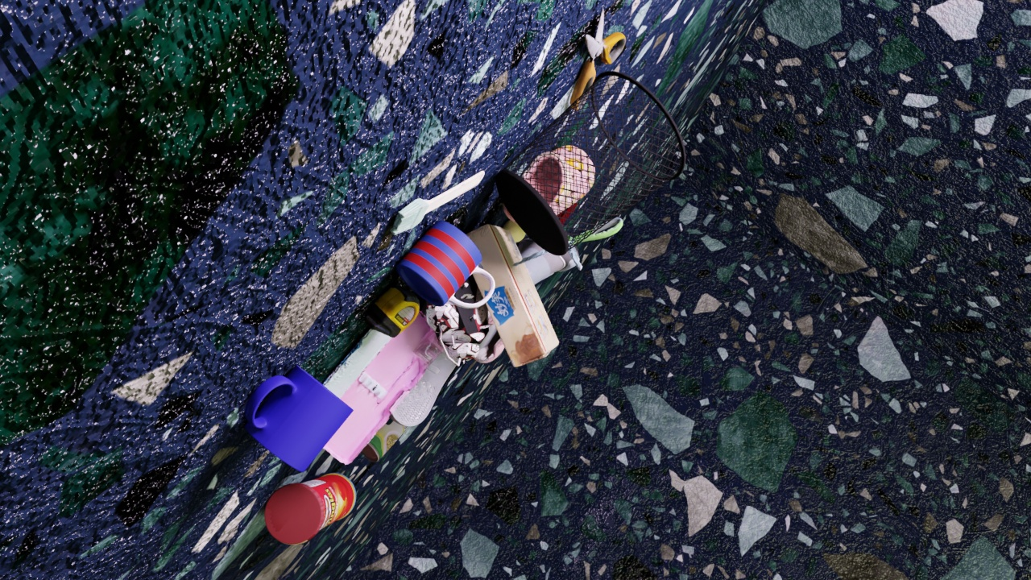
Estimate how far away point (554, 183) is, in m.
1.117
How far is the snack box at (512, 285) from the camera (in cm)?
112.8
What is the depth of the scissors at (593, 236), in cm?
108.0
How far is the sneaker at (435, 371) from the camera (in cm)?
114.4
